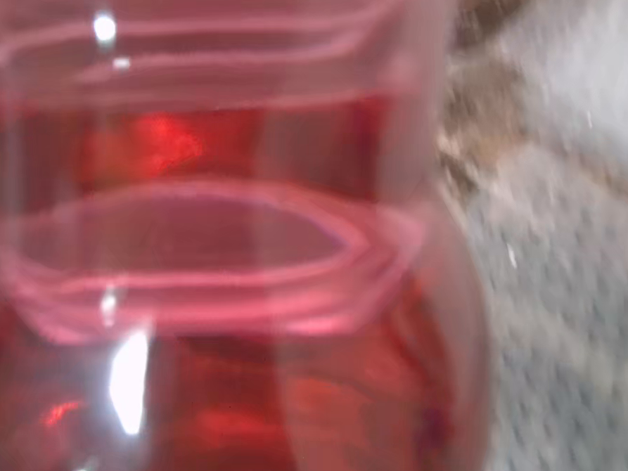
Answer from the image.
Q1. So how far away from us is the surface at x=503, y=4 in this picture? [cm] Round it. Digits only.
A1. 27

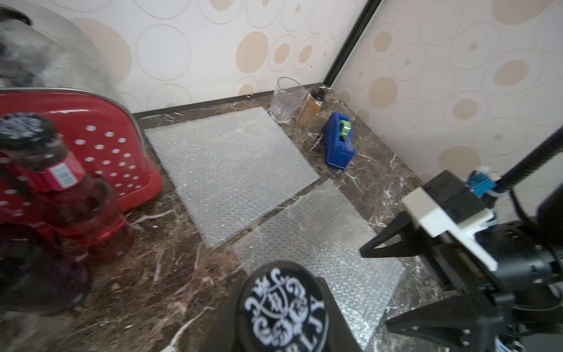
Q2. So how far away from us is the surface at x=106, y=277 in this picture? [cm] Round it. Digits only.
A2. 26

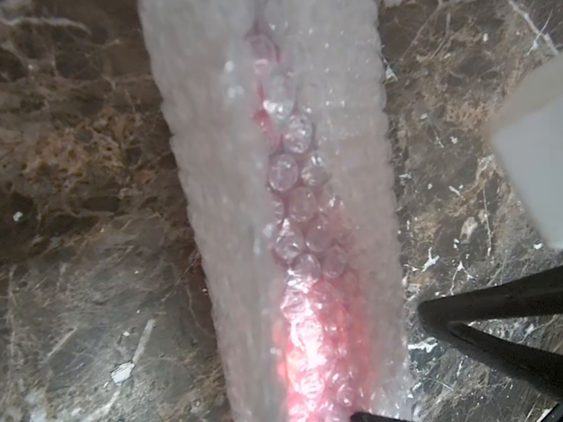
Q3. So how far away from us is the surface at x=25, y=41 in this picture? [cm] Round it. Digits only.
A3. 13

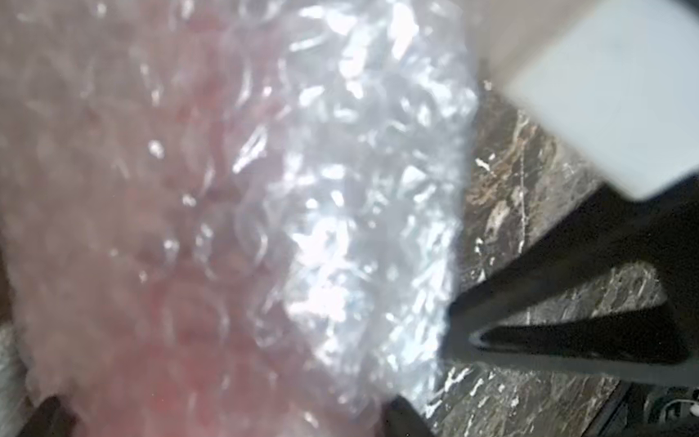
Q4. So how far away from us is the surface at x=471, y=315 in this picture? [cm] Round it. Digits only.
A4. 16

